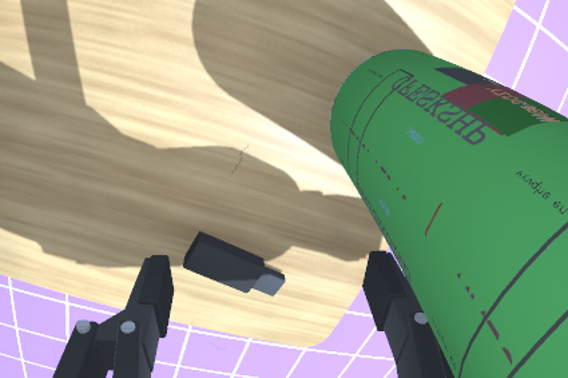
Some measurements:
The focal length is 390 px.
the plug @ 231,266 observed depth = 0.154m.
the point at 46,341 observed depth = 0.196m.
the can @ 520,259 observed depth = 0.042m.
